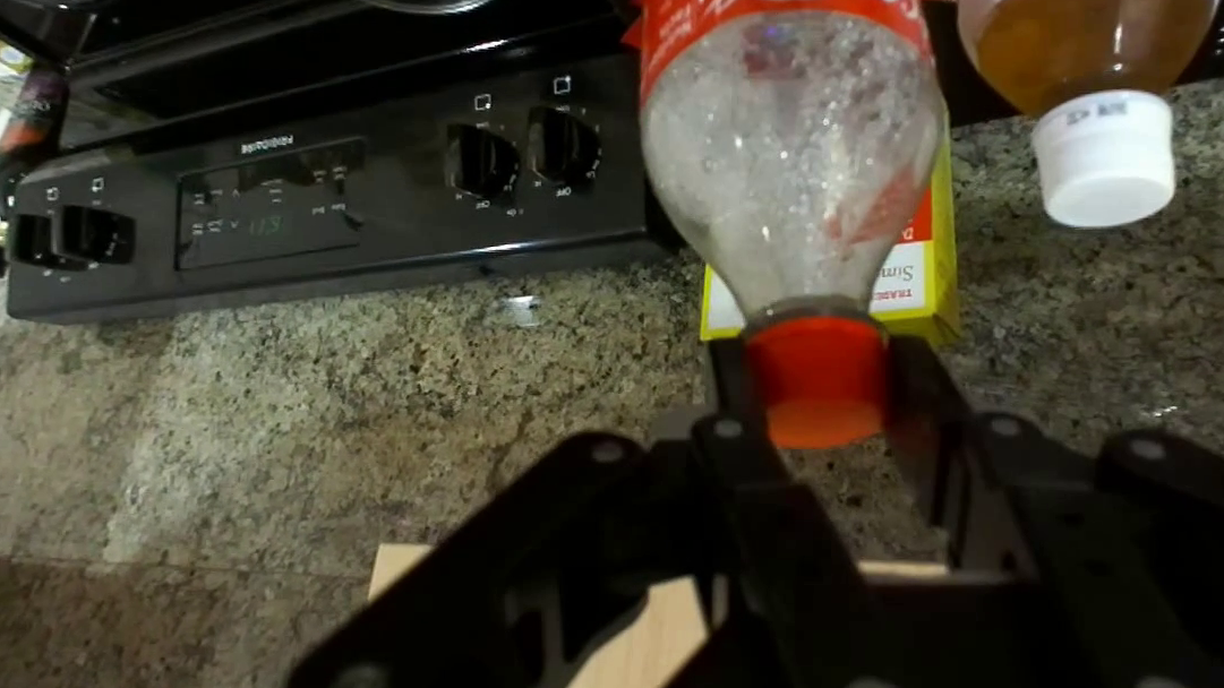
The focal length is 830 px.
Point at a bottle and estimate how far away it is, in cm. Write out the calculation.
Pixel: (786, 91)
Opposite edges: (650, 177), (927, 177)
Apparent size = 927 - 650 = 277 px
Real size ≈ 6.1 cm
Distance from the camera = focal length × real size / apparent size = 830 × 6.1 / 277 = 18.3 cm
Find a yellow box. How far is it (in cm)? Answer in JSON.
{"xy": [917, 298], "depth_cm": 42.1}
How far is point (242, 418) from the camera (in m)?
0.79
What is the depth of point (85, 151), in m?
0.89
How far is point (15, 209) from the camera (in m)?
0.91
